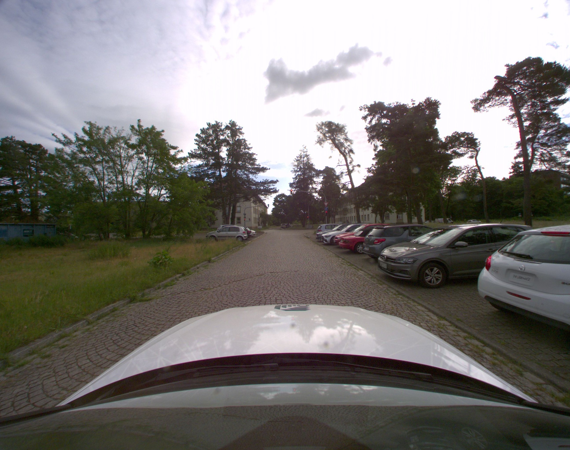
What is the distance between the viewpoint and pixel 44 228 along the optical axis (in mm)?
16369

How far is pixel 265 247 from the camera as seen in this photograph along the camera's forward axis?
13.7 m

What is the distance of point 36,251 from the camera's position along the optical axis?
12.0 metres

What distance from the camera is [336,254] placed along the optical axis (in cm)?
1070

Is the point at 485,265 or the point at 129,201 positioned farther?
the point at 129,201

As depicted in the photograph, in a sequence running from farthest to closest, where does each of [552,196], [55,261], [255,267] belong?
[552,196], [55,261], [255,267]

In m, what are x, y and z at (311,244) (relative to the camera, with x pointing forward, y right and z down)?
(15.66, 1.69, 1.53)

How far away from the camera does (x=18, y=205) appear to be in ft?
126

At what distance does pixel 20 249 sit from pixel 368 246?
19.9m

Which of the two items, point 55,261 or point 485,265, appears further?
point 55,261

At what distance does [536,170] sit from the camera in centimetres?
4150

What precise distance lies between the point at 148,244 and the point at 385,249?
15910mm

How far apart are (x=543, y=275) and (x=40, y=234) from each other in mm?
25567

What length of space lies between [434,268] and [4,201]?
189ft

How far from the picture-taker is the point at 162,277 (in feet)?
20.5

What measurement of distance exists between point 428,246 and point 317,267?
11.4 ft

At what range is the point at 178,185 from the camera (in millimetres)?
18427

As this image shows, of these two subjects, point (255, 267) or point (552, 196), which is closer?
point (255, 267)

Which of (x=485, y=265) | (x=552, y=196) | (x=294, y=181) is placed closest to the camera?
(x=485, y=265)

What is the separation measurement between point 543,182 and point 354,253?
184ft

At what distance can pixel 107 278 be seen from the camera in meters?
5.85

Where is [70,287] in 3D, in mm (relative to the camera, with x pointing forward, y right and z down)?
(4930, -5056, 1451)

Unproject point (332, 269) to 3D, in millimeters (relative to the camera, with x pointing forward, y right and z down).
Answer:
(7152, 1462, 1520)
